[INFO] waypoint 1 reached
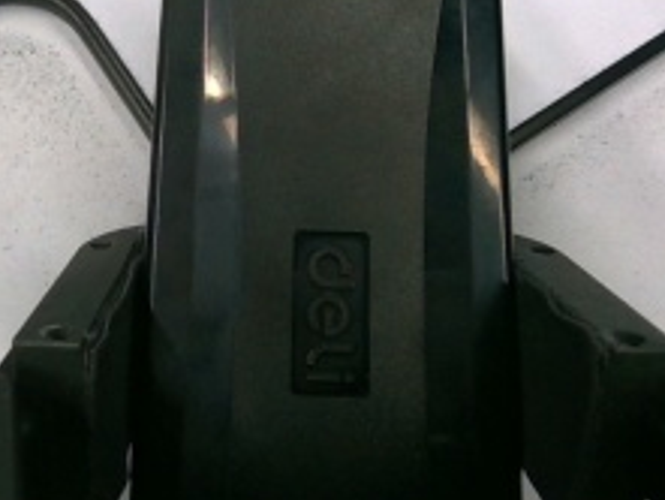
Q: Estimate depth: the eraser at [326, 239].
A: Roughly 2.9 inches.
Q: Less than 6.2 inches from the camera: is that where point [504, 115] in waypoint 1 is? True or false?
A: true
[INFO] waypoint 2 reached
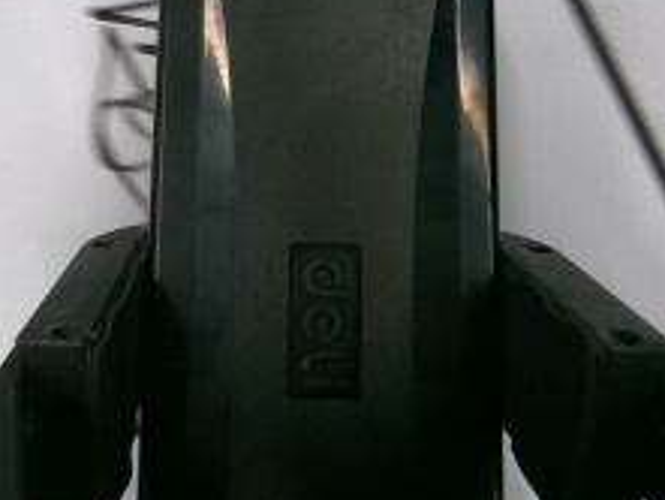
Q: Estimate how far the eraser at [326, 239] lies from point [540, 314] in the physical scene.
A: roughly 1.0 inches
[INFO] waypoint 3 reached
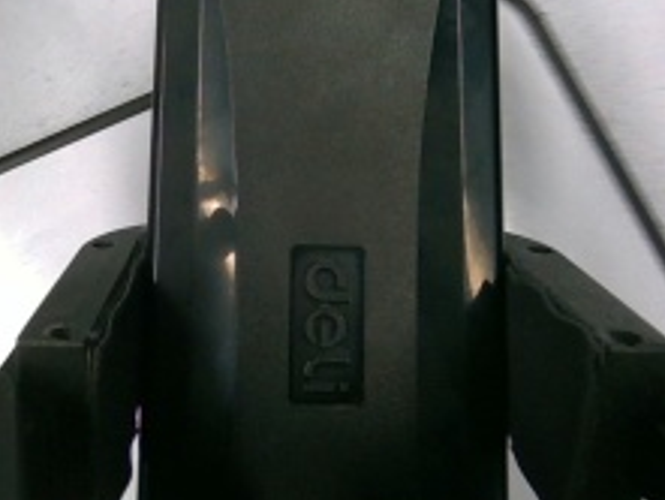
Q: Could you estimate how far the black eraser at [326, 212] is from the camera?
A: Around 3.1 inches.
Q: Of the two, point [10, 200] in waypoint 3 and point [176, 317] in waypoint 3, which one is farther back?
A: point [10, 200] in waypoint 3
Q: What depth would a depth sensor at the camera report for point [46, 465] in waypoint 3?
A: I'd say 2.4 inches.
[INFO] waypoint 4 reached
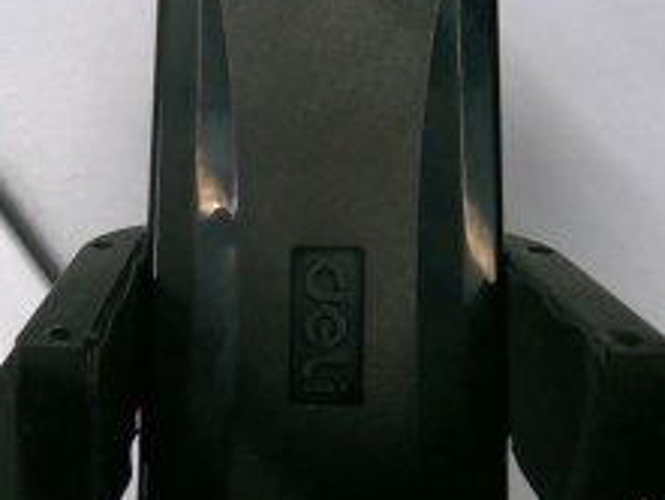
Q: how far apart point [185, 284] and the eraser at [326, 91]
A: ~1.1 inches
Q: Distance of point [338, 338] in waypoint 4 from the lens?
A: 3.0 inches from the camera.
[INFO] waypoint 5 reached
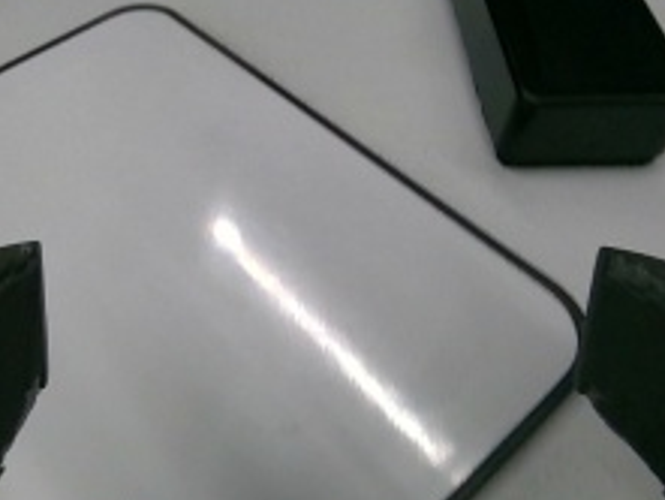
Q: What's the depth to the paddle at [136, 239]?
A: Somewhere near 7.1 inches.
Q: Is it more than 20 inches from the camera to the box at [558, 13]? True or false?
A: false
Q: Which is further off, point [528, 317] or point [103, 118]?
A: Point [103, 118] is farther.
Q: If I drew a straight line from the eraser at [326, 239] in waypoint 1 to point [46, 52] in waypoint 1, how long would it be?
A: Roughly 3.2 inches in a straight line.
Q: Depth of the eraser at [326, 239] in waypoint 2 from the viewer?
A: Its depth is about 3.1 inches.
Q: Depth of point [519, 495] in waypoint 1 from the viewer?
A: Estimated at 3.0 inches.
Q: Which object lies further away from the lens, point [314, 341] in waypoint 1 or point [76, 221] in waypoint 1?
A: Point [76, 221] in waypoint 1.
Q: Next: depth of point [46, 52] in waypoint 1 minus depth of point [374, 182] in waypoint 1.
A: I'd say 1.7 inches.
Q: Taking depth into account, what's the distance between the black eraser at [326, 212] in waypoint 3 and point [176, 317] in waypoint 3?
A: 0.9 inches
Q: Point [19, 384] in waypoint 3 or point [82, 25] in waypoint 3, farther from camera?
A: Point [82, 25] in waypoint 3, by depth.
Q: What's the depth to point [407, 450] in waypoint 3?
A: It's 3.0 inches away.
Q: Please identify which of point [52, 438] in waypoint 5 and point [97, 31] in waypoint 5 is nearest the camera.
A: Point [52, 438] in waypoint 5, it seems.
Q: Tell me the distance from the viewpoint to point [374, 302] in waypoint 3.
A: It's 3.1 inches away.
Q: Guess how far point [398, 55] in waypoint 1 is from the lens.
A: Roughly 3.1 inches from the viewpoint.
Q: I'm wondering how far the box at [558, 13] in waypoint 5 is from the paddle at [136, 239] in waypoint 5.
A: They're about 5.7 inches apart.
